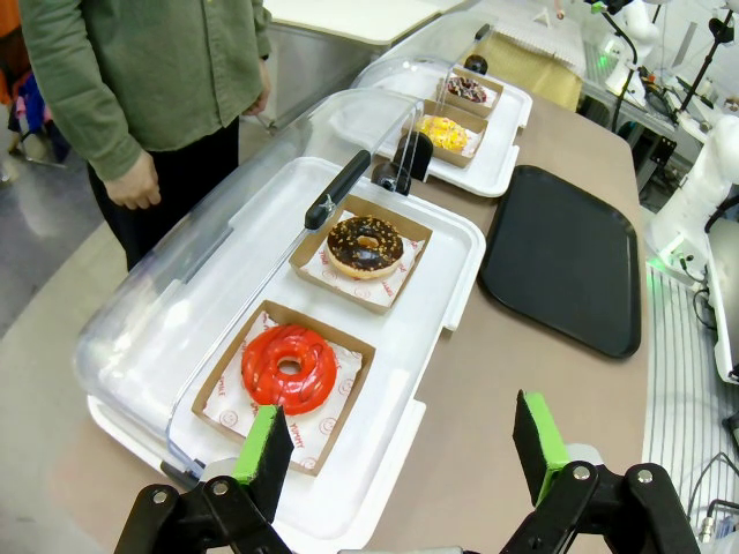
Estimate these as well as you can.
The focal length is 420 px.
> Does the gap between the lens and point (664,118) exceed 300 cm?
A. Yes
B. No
B
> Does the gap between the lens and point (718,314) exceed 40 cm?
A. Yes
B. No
A
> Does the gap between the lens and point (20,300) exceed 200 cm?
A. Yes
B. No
B
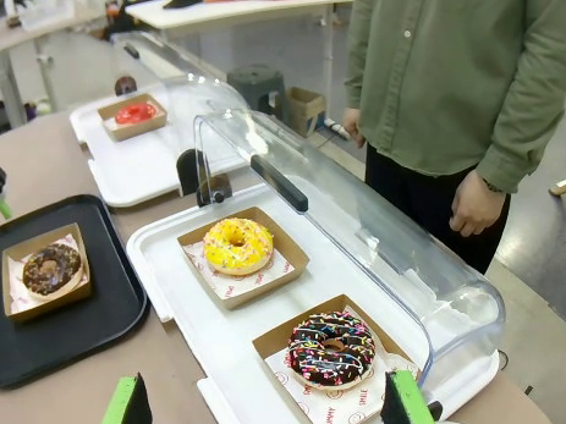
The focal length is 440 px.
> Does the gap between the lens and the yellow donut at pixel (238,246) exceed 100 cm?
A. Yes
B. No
B
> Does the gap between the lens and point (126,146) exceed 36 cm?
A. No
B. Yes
B
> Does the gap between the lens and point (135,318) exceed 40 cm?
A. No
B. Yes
B
